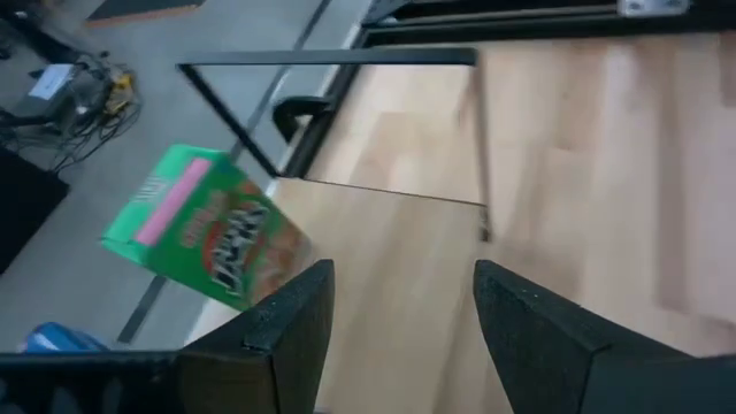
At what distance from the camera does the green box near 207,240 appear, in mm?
212mm
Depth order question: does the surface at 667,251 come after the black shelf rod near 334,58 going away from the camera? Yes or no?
yes
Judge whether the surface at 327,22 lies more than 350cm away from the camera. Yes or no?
no
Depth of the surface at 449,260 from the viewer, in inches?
10in
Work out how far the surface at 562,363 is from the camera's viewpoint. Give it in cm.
6cm
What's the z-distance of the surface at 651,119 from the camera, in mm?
318mm
